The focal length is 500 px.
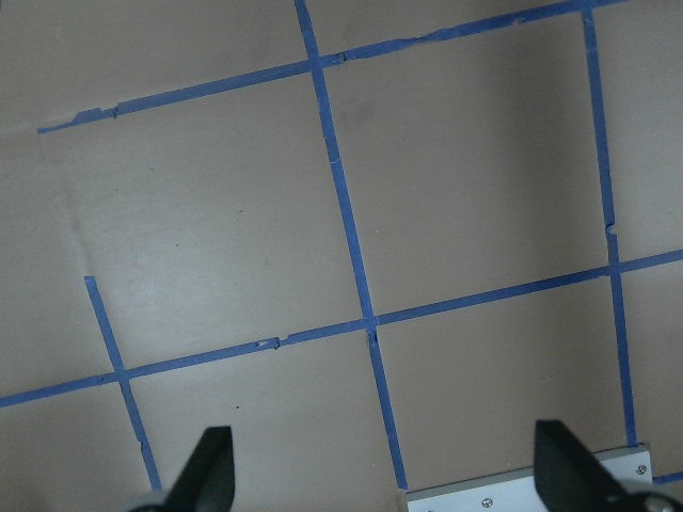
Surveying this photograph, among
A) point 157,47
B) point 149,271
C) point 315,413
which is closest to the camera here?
point 157,47

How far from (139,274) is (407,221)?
10.01 inches

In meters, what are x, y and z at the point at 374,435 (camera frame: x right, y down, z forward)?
(0.031, 0.182, 0.503)

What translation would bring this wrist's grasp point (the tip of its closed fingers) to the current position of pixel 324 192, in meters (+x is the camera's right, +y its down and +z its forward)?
(-0.029, -0.115, 0.291)

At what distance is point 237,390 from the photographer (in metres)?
0.49

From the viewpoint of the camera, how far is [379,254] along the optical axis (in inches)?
18.27

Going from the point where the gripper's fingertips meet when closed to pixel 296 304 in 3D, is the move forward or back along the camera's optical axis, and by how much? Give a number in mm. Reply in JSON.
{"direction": "forward", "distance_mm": 312}

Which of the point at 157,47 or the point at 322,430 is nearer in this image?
the point at 157,47

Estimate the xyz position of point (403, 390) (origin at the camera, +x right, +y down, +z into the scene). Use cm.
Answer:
(6.0, 13.4, 49.3)

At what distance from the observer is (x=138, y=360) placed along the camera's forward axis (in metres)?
0.48

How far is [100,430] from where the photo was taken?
496 mm

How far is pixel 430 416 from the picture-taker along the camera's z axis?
500 millimetres

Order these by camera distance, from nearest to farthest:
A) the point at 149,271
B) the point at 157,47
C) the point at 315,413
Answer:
1. the point at 157,47
2. the point at 149,271
3. the point at 315,413

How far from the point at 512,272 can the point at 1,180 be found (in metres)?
0.48

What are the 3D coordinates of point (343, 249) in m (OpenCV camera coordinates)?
(-0.001, -0.006, 0.462)

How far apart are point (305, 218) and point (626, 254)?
12.01 inches

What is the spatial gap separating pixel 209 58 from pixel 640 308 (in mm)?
463

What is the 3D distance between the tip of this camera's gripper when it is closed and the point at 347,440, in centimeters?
36.7

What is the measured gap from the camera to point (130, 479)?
50.8 centimetres

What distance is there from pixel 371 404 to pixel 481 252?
185 millimetres

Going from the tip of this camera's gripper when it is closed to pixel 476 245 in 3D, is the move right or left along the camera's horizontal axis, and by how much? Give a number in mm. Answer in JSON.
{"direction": "right", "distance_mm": 112}

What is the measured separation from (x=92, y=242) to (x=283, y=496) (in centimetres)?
31.8

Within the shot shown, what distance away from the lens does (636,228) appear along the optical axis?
1.522 ft

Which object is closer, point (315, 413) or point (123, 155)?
point (123, 155)

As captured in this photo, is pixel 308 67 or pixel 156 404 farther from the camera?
pixel 156 404

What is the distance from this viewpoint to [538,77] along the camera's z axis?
43.4cm

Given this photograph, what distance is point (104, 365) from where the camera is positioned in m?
0.48
